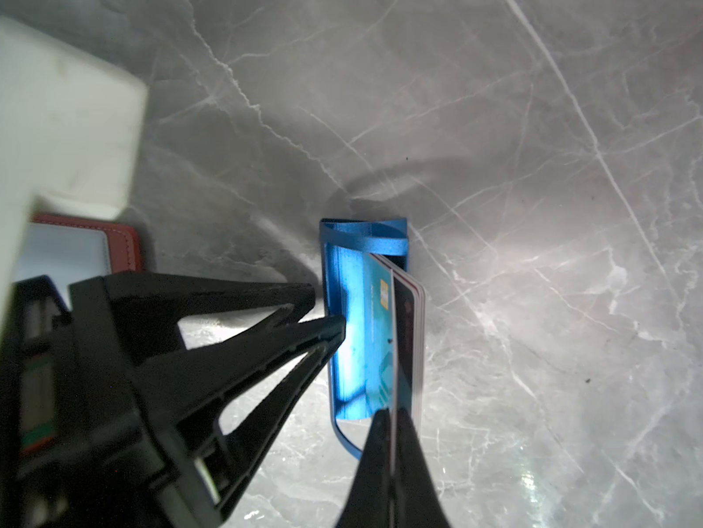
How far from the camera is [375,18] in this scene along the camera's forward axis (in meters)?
0.13

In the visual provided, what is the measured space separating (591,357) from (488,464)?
92 mm

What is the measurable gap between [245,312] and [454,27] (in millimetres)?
168

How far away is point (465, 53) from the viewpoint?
12.4cm

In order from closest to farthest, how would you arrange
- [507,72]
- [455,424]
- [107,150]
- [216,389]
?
[216,389], [507,72], [107,150], [455,424]

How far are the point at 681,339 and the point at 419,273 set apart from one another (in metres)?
0.16

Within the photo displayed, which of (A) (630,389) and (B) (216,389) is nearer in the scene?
(B) (216,389)

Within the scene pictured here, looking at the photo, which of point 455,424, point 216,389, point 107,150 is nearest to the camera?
point 216,389

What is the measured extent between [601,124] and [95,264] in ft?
0.86

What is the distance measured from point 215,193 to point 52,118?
0.256 feet

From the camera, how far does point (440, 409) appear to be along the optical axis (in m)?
0.18

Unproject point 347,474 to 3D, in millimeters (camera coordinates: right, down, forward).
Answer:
(-1, 131, 203)

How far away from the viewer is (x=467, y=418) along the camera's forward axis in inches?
7.05

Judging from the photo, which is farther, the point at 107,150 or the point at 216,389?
the point at 107,150

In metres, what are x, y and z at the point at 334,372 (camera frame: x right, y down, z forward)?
(-0.007, 0.054, 0.163)

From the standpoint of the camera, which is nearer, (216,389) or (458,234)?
(216,389)

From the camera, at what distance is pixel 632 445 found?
0.17 metres

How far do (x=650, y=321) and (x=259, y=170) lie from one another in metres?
0.23

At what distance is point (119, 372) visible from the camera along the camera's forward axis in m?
0.09

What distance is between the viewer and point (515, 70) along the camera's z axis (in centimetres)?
12.3

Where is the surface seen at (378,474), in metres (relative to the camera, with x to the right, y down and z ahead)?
(0.006, 0.042, 0.065)

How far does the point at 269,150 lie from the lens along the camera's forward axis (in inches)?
5.84

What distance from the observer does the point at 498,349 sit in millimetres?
163
